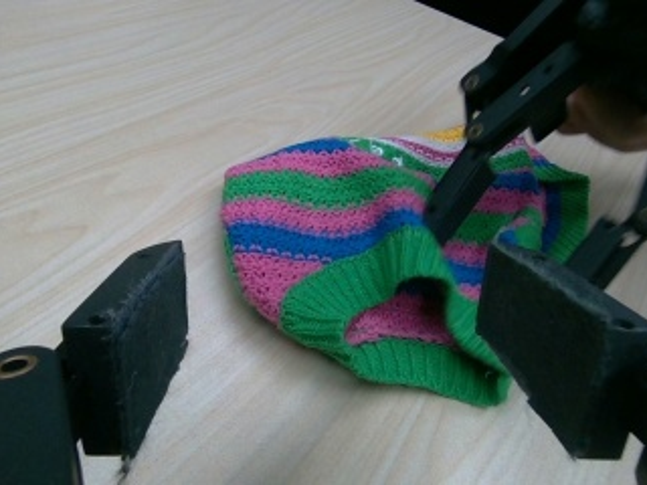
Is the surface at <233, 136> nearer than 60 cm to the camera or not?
yes

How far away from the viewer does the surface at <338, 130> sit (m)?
Approximately 0.280 m.

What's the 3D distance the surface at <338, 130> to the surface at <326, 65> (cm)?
Roughly 8.7 cm.

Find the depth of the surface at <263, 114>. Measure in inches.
Its depth is about 10.8 in.

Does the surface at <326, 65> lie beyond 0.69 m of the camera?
no

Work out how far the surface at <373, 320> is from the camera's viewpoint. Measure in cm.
Roughly 17.2 cm from the viewpoint.

